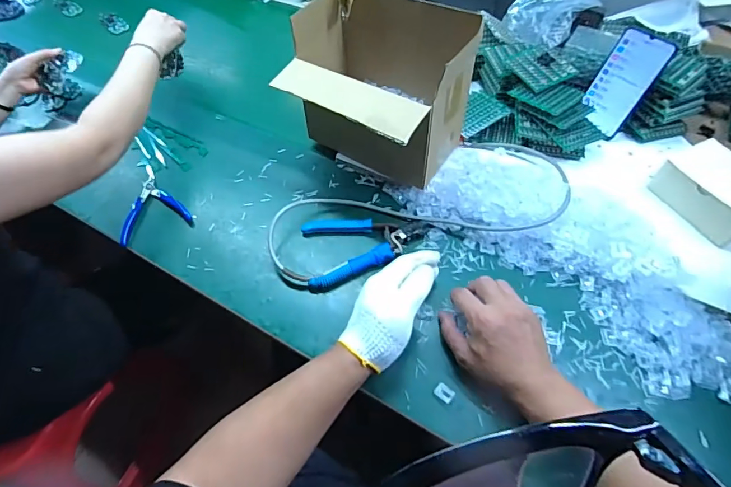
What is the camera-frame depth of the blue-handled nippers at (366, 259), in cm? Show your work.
Opposite edges: (303, 236), (427, 227)
Real size across the view ~ 17.9 cm
Size in the image = sqrt((427 - 303)**2 + (236 - 227)**2) = 124 px
Focal length ~ 440 px
Distance from the camera = focal length * real size / size in the image = 440 * 17.9 / 124 = 63.5 cm
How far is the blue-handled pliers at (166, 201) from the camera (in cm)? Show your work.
Opposite edges: (119, 242), (194, 218)
Real size across the view ~ 12.7 cm
Size in the image = sqrt((194 - 119)**2 + (242 - 218)**2) = 79 px
Distance from the camera = focal length * real size / size in the image = 440 * 12.7 / 79 = 70.7 cm
